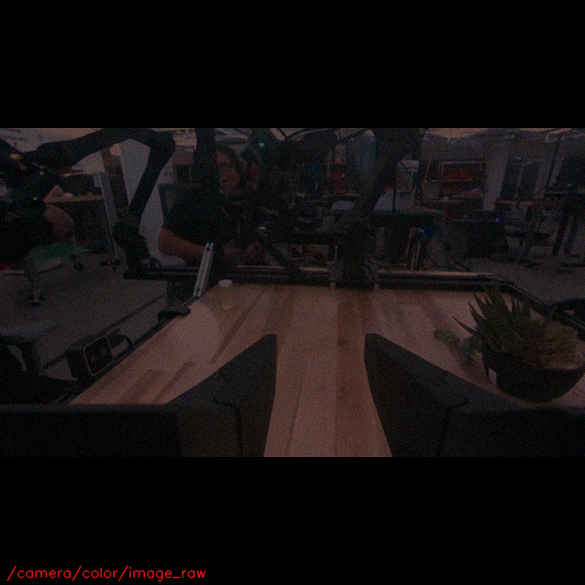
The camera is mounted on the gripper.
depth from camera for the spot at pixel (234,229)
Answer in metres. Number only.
0.79
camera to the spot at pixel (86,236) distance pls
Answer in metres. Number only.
3.77
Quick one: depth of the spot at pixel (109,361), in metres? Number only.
0.42
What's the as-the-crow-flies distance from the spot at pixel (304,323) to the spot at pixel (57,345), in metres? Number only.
2.44
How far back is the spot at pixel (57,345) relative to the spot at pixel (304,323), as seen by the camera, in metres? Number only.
1.63
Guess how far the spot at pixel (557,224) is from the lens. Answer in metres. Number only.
3.56
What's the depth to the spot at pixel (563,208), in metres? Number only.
3.49
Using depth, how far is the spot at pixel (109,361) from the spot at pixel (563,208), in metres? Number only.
4.76
